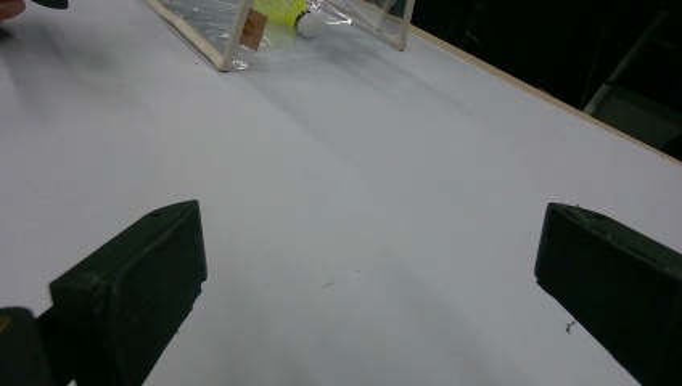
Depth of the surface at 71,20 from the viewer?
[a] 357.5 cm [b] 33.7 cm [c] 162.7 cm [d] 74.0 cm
[b] 33.7 cm
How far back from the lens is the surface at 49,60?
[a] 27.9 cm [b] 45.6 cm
[a] 27.9 cm
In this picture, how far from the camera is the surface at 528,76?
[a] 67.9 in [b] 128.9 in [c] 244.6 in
[a] 67.9 in
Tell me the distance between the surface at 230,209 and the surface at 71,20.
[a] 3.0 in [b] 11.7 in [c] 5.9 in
[b] 11.7 in
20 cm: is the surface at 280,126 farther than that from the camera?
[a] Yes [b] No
[a] Yes
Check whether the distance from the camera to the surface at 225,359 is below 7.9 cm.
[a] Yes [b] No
[b] No
